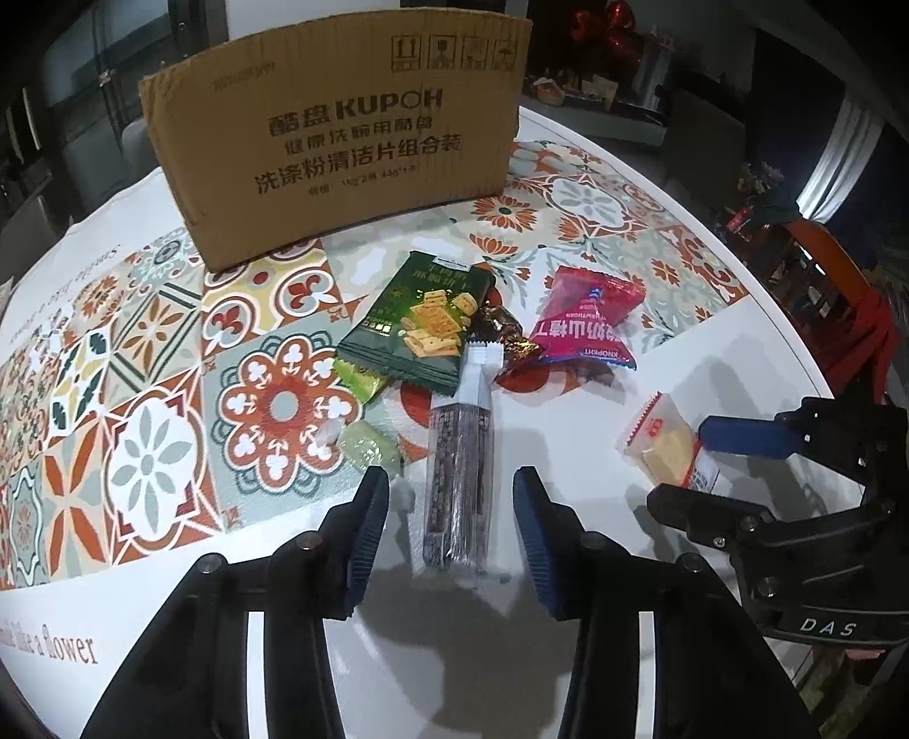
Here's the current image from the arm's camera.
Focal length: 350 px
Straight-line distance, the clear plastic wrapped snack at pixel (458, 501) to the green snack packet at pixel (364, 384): 0.069 m.
